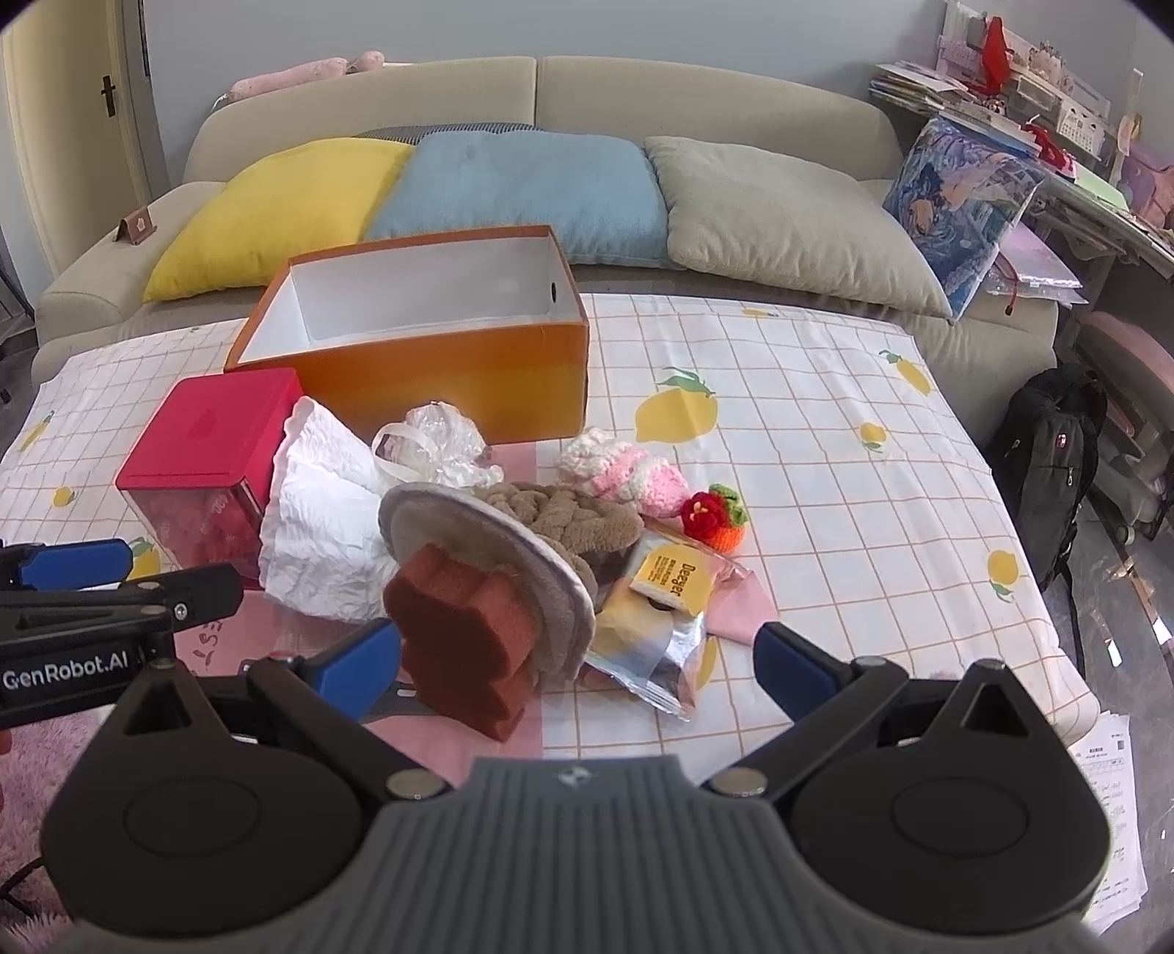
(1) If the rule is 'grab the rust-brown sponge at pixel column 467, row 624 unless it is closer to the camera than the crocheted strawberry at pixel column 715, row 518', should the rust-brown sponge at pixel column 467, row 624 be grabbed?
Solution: no
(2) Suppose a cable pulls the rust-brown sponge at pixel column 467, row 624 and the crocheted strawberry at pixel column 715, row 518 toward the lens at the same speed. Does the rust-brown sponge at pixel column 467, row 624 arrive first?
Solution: yes
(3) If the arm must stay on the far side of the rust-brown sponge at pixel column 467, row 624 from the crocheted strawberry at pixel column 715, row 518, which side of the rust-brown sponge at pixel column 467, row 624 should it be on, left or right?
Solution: left
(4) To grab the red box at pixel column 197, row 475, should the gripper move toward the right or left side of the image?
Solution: left
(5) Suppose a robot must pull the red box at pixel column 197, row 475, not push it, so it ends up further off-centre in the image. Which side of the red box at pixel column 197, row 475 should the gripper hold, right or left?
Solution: left
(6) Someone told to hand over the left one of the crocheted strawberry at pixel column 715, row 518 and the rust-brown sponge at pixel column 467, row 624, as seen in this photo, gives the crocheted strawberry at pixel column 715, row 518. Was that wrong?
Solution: yes
